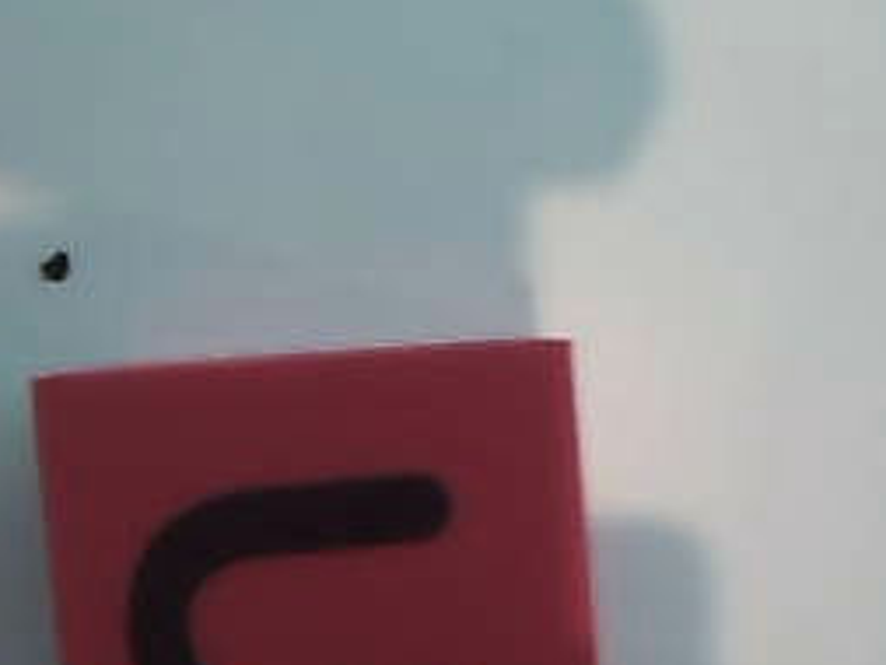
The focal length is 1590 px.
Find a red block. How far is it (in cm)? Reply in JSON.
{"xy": [316, 554], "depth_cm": 14.8}
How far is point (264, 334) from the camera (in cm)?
19.5
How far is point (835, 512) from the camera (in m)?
0.199
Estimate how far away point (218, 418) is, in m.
0.147
